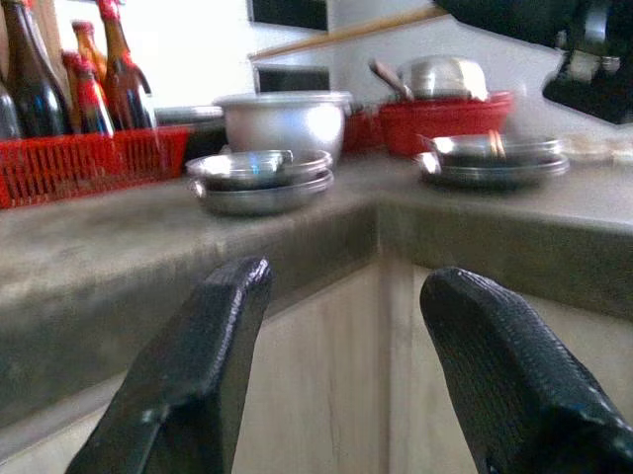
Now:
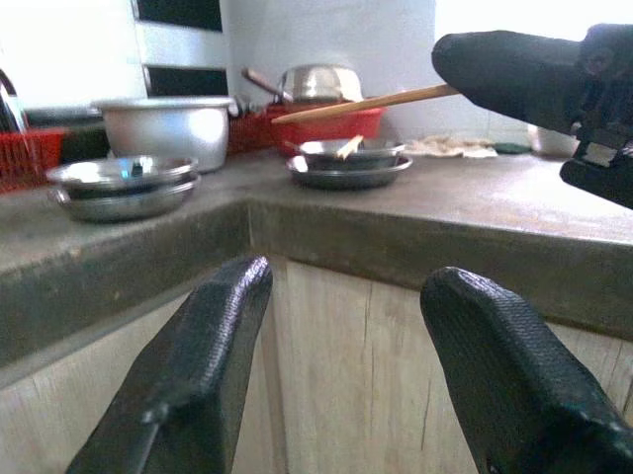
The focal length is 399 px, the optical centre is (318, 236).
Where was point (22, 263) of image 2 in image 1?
[176, 253]
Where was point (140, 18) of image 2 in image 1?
[254, 19]
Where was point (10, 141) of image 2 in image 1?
[144, 137]
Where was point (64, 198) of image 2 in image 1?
[201, 191]
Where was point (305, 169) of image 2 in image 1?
[435, 167]
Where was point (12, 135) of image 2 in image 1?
[146, 131]
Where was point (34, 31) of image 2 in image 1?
[163, 36]
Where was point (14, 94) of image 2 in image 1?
[149, 92]
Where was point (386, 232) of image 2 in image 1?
[553, 239]
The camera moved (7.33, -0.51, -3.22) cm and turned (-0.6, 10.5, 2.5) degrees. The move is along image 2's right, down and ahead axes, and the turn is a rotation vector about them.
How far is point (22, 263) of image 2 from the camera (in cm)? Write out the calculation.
Same point in image 1: (176, 253)
Lens distortion: small
Corrected for the turn = (176, 253) rotated by (0.6, -10.5, -2.5) degrees = (88, 259)
Parallax in x = 88 − 22 = 66 px
Pixels from centre = 88 − 318 = -230 px
Depth = (focal length × move right − pixels from centre × move ahead) / parallax = (399 × 7.33 − (-230) × (-3.22)) / 66 = (2924.67 − 740.6) / 66 = 2184.07 / 66 = 33.1 cm
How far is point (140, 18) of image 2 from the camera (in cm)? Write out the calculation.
Same point in image 1: (254, 19)
Lens distortion: small
Corrected for the turn = (254, 19) rotated by (0.6, -10.5, -2.5) degrees = (165, 7)
Parallax in x = 165 − 140 = 25 px
Pixels from centre = 165 − 318 = -153 px
Depth = (focal length × move right − pixels from centre × move ahead) / parallax = (399 × 7.33 − (-153) × (-3.22)) / 25 = (2924.67 − 492.66) / 25 = 2432.01 / 25 = 97.3 cm
